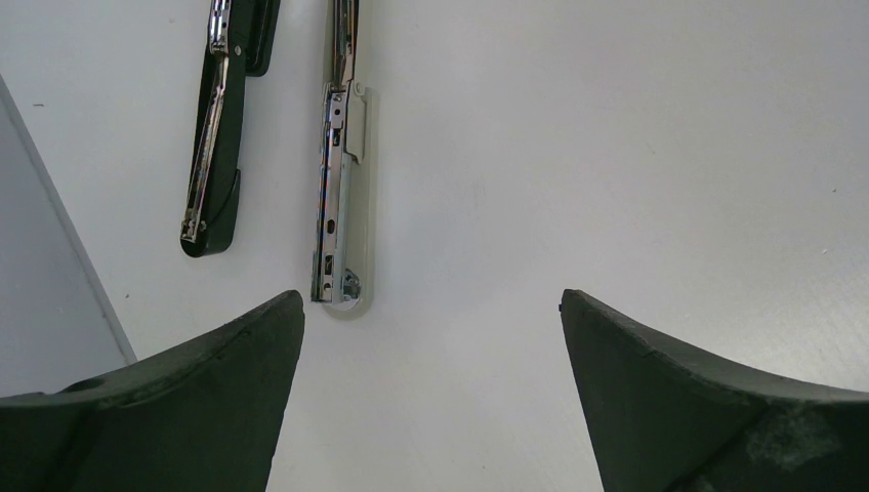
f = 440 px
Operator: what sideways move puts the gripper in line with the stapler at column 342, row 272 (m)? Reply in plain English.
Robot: Looks like 0.057 m left.
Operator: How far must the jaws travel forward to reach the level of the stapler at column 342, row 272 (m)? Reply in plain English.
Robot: Looks like 0.083 m.
